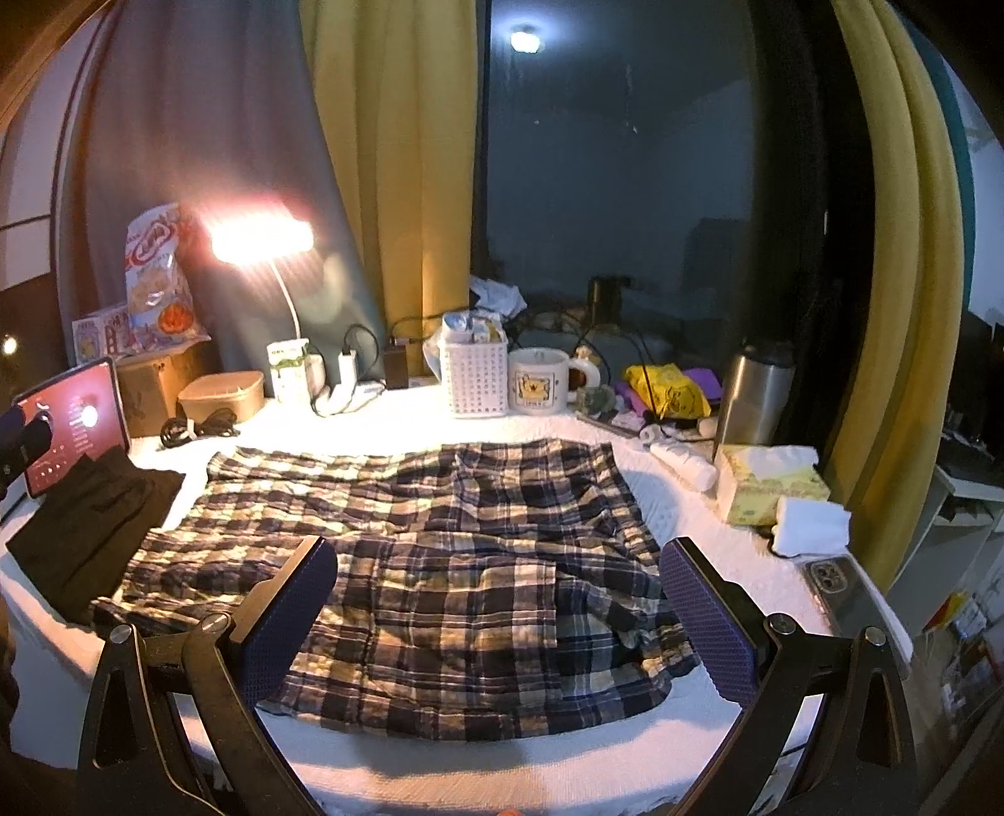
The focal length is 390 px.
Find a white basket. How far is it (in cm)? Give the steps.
Pixel: (475, 370)
Edge pixels: (442, 380), (507, 379)
Size in the image = √((507 − 442)² + (380 − 379)²) = 65 px
True size ≈ 9.2 cm
Distance from the camera = focal length × true size ÷ size in the image = 390 × 9.2 ÷ 65 = 55.2 cm
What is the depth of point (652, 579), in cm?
24.5
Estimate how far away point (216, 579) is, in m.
0.235
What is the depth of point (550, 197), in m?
0.574
